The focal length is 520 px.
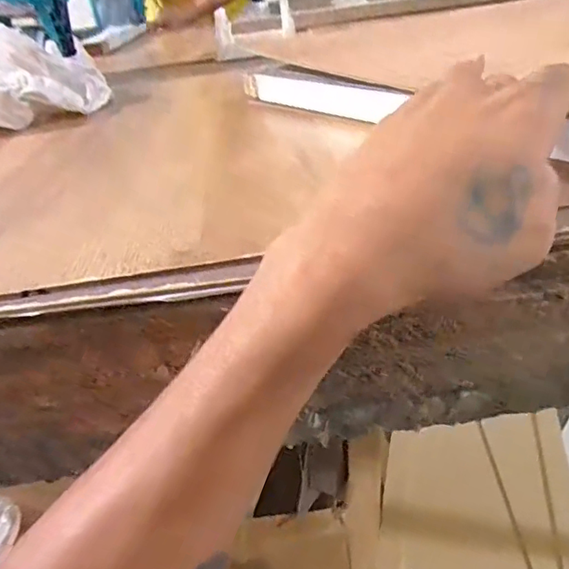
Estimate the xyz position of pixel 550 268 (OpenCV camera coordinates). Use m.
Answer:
(0.111, -0.006, 0.210)

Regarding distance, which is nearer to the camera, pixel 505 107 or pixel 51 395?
pixel 505 107

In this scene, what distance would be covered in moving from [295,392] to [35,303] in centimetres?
11.8

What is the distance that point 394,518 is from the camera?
0.997 metres

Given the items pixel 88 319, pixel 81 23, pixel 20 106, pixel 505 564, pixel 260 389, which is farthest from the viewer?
pixel 81 23

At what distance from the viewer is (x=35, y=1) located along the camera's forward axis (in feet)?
2.208

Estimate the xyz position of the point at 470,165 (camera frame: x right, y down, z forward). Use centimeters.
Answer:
(6.2, -3.9, 17.3)

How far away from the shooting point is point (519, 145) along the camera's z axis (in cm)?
17.4

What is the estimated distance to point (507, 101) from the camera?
0.603ft

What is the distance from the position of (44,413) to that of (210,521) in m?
0.108

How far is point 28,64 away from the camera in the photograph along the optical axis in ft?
1.884

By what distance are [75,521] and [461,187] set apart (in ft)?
0.595

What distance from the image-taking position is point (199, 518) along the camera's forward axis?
0.181 metres

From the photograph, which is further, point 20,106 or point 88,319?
point 20,106

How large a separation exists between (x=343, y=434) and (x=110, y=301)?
0.455 feet

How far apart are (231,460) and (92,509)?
0.185ft

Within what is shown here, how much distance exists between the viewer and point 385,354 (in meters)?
0.232

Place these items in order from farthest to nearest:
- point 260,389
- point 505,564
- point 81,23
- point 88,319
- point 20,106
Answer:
point 81,23 > point 505,564 > point 20,106 > point 88,319 > point 260,389

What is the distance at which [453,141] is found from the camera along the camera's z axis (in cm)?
18.0

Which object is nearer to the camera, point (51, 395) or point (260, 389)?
point (260, 389)

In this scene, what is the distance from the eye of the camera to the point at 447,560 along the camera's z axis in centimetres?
89.3

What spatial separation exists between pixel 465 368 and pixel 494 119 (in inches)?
4.49

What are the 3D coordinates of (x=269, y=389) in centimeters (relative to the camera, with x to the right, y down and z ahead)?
(-0.5, 3.6, 17.2)
